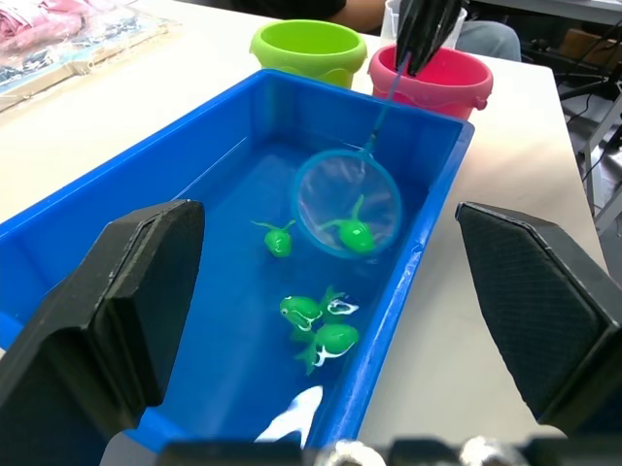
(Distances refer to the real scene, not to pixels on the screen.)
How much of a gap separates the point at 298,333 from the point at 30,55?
0.51 m

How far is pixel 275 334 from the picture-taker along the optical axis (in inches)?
8.48

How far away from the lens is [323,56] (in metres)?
0.34

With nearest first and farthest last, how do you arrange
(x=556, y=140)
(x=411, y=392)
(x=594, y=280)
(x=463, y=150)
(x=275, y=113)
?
(x=594, y=280) < (x=411, y=392) < (x=463, y=150) < (x=275, y=113) < (x=556, y=140)

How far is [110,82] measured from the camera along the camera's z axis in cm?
49.3

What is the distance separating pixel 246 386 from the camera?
7.61 inches

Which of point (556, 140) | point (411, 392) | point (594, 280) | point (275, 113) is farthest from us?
point (556, 140)

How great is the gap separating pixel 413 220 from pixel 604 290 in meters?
0.23

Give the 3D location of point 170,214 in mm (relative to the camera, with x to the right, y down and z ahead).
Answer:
(-27, -3, 76)

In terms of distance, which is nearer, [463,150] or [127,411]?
[127,411]

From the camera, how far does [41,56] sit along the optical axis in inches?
18.64

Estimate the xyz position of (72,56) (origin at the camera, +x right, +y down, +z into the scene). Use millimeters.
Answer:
(-302, -223, 482)

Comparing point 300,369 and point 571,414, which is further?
point 300,369

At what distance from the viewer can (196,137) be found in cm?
28.2

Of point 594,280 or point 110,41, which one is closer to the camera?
point 594,280

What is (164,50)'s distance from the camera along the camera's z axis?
58.2 centimetres

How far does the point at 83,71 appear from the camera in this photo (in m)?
0.49

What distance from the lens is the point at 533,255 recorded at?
6.8 cm

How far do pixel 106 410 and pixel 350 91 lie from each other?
0.959ft

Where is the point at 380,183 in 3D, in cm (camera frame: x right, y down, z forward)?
(5.2, -3.4, 27.8)

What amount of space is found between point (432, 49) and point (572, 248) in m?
0.29

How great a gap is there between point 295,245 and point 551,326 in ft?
0.69

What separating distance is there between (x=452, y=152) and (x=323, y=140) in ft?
0.40
